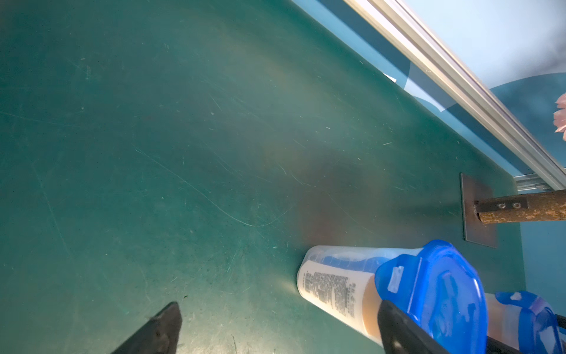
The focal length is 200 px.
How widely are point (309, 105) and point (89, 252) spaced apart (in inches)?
11.22

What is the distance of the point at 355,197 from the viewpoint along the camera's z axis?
296 millimetres

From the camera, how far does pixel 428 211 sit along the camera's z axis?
367mm

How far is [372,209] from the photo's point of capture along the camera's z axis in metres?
0.31

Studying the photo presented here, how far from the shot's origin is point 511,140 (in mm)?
394

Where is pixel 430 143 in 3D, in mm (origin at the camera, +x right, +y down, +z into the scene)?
(307, -90, 399)

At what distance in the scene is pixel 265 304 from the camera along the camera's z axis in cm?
22.0

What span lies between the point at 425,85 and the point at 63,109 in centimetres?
52.1

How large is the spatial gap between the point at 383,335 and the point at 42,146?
0.27 metres

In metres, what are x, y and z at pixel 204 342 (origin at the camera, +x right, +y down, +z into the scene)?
(-0.072, 0.137, 0.192)

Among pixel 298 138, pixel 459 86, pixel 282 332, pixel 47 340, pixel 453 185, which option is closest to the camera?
pixel 47 340

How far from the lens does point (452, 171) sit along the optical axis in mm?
422

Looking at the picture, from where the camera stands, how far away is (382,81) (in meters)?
0.36

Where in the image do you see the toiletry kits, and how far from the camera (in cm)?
(330, 291), 18.0 cm

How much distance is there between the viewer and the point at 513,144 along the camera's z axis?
15.59 inches

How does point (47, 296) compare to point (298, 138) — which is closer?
point (47, 296)

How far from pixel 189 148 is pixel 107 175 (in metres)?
0.07
